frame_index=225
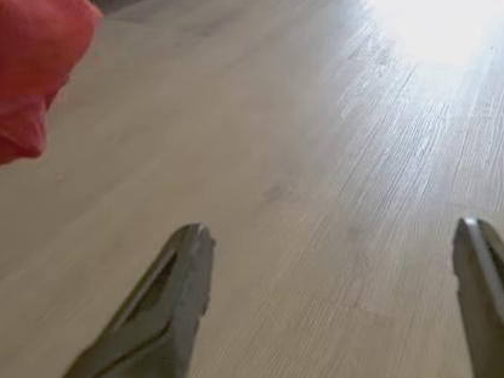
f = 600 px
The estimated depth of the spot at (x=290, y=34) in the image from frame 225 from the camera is 1.74 metres.
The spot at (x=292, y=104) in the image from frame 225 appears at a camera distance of 1.33 metres.
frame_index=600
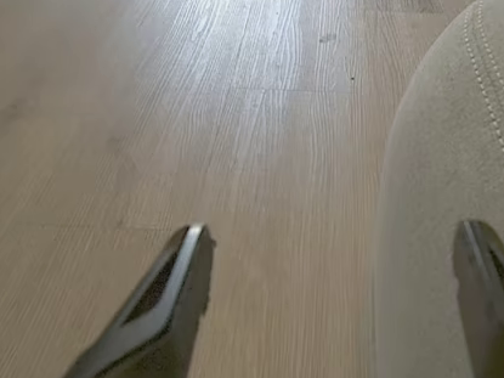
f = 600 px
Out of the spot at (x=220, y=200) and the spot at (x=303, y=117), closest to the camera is the spot at (x=220, y=200).
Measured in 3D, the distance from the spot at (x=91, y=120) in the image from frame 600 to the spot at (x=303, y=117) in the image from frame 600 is 0.29 metres.
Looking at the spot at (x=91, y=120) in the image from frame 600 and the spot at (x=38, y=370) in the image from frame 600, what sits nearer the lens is the spot at (x=38, y=370) in the image from frame 600.
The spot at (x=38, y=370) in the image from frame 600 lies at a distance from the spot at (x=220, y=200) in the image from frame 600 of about 0.25 metres.
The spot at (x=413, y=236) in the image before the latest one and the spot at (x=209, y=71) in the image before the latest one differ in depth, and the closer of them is the spot at (x=413, y=236) in the image before the latest one.
